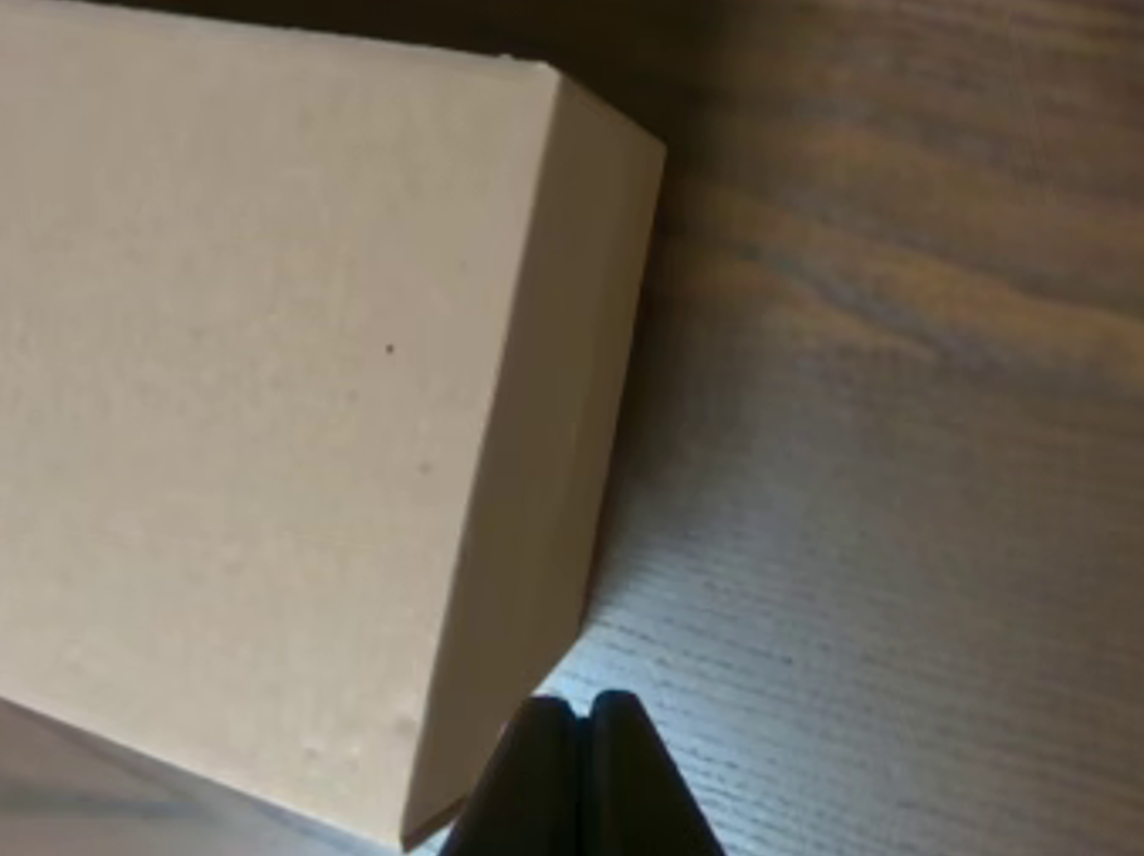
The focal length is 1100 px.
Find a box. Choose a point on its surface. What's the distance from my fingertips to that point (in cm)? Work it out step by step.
Where the fingertips would meet: at (563, 780), depth ~ 9.5 cm
Box: at (181, 279), depth ~ 20.3 cm
Forward = object depth - fingertip depth = 20.3 - 9.5 = 10.8 cm
Right of the fingertips ~ -7.1 cm
Down from the fingertips ~ -5.3 cm
Distance = sqrt(forward**2 + right**2 + down**2) = sqrt(10.8**2 + (-7.1)**2 + (-5.3)**2) = 14.0 cm
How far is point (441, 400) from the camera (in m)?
0.191
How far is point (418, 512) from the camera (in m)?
0.192
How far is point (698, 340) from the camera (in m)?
0.281
